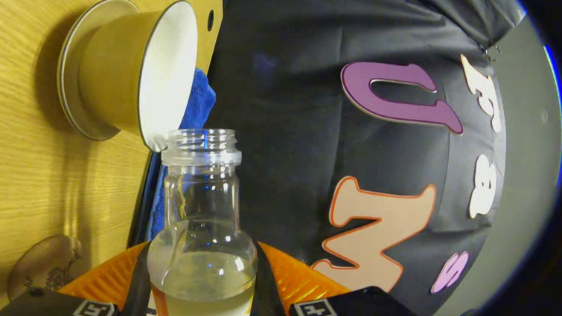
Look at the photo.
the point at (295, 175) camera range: 52.2 cm.
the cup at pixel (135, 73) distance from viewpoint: 8.8 cm.
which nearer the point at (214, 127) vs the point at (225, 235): The point at (225, 235).
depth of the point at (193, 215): 10.2 cm.
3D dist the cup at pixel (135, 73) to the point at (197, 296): 12.4 cm.
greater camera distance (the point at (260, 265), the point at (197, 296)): The point at (260, 265).
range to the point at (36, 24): 5.3 cm.
